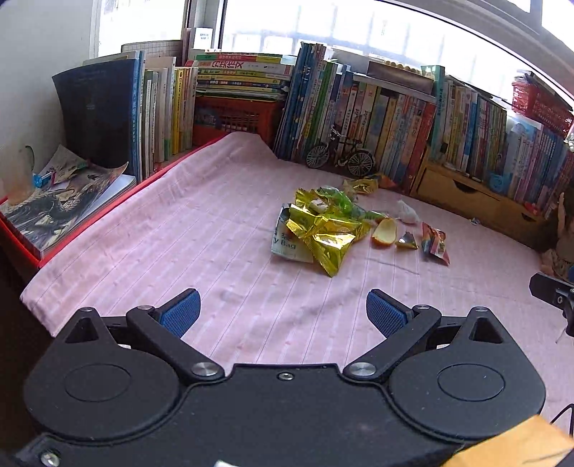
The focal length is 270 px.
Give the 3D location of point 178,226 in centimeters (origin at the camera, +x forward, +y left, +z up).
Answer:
(39.7, 16.6, -0.1)

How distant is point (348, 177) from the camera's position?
0.636 m

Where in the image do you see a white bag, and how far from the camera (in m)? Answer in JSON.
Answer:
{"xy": [287, 248], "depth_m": 0.387}

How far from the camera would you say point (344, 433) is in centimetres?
4.0

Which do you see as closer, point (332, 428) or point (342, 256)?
point (332, 428)

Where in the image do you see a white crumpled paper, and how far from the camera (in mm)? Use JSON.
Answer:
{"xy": [407, 214], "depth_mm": 502}

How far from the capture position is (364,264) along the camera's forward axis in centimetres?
39.2

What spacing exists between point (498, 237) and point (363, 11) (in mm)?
799

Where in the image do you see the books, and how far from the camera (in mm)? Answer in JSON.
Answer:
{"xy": [359, 119], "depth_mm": 608}

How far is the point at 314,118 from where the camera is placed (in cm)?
62.2

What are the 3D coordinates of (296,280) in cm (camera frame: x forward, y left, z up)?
(34.9, -1.6, -7.2)

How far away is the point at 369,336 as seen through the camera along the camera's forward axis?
0.291 metres

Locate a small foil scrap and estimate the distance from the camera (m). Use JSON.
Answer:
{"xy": [406, 241], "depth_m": 0.438}

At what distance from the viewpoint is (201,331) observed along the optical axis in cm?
26.8

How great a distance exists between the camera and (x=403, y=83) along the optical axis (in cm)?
53.2

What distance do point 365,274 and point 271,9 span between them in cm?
92.5

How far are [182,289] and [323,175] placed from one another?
0.430m

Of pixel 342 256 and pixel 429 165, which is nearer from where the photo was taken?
pixel 342 256

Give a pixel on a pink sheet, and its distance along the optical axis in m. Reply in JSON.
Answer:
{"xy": [215, 223], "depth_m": 0.418}

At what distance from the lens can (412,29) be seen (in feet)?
2.043

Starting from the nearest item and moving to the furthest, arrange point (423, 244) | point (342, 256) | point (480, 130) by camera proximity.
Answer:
point (342, 256)
point (423, 244)
point (480, 130)

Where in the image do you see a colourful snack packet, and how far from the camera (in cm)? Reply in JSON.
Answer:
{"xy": [435, 243], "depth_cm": 42.6}

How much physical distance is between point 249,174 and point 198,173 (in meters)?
0.117
